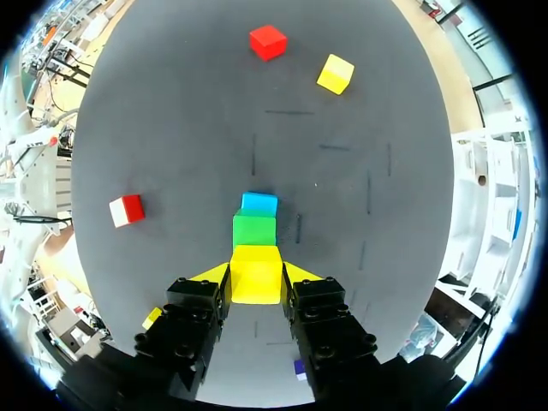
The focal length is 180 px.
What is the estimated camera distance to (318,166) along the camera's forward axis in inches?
6.97

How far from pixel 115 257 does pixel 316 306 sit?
27.4 cm

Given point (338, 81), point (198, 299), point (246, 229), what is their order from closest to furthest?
1. point (198, 299)
2. point (246, 229)
3. point (338, 81)

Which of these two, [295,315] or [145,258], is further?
[145,258]

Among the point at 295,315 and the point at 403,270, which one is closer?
the point at 295,315

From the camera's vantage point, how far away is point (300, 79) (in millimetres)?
167

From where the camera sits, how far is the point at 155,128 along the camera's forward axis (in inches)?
6.85

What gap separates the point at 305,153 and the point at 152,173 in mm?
170

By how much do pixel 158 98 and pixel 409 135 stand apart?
32.5 centimetres

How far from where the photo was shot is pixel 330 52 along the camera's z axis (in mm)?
162

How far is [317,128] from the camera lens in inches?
6.81

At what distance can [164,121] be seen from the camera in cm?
17.3

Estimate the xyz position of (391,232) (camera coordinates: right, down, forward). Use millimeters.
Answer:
(161, 41, 183)

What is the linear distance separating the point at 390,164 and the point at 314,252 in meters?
0.138

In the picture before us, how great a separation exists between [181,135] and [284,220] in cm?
14.3

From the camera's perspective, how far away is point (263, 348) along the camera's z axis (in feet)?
0.663

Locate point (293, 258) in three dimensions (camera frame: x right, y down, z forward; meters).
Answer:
(0.033, 0.063, 0.187)

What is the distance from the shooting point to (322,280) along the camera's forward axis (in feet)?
0.254

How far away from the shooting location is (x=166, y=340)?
1.68 inches

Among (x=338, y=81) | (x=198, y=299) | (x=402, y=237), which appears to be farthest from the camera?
(x=402, y=237)

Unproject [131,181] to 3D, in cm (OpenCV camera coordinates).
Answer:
(-16.2, -2.3, 18.0)

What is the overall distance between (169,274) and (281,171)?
0.592ft

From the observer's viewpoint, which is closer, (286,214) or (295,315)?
(295,315)
